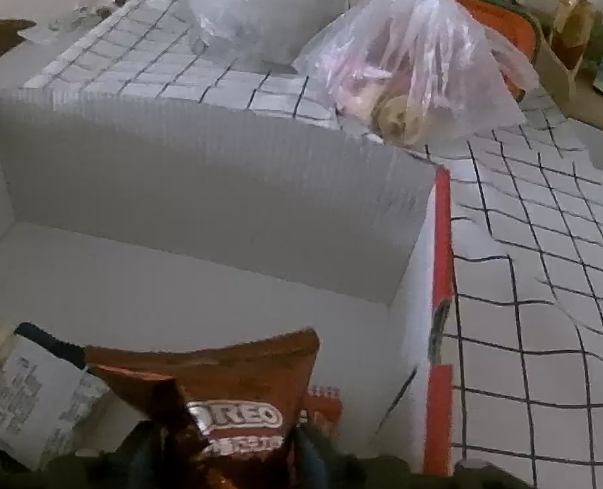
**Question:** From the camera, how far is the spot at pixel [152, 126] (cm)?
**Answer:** ~25.8 cm.

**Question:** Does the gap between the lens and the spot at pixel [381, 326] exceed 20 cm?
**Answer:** Yes.

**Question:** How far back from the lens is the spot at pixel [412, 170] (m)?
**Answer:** ~0.245 m.

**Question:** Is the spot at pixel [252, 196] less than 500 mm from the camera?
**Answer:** Yes.

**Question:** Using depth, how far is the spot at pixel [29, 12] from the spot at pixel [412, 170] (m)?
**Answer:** ~1.007 m.

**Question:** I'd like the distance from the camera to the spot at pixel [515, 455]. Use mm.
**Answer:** ~243 mm.

